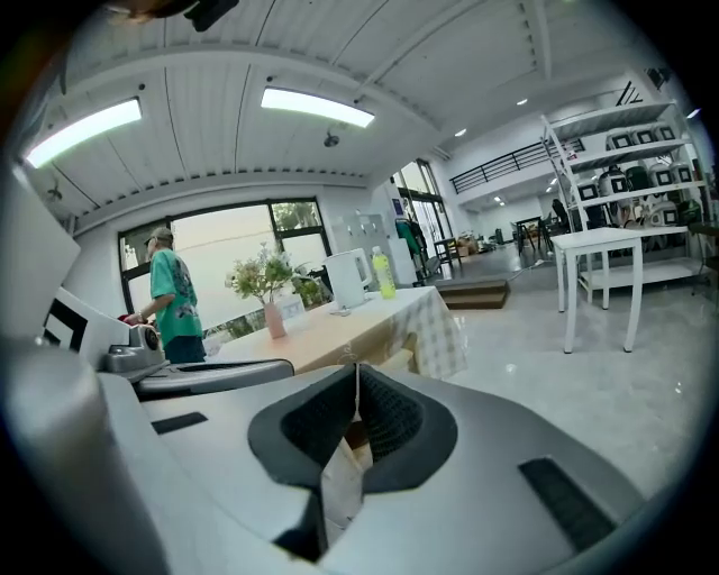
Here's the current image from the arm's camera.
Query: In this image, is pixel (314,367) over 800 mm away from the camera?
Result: no
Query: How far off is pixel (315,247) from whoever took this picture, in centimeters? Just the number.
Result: 304.0
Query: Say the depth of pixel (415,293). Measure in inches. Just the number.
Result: 25.2
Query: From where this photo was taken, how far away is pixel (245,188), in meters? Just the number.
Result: 2.147
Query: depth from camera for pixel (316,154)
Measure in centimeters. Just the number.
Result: 224.4
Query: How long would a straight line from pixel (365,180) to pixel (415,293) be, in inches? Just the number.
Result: 142.1
